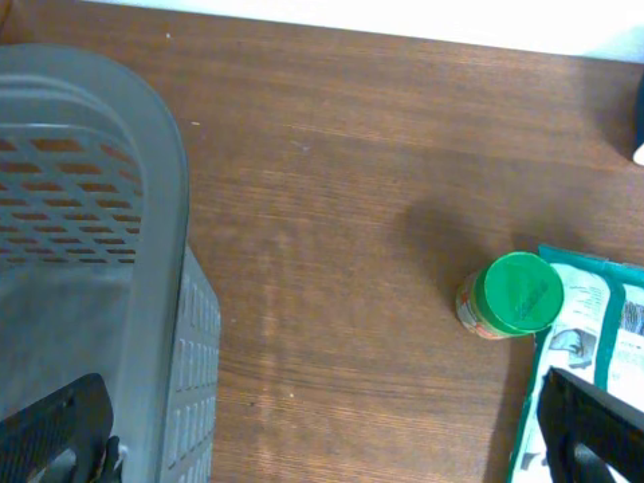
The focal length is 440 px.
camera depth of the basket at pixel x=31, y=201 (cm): 28.7
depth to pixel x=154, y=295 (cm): 15.5
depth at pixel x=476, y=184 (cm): 47.1
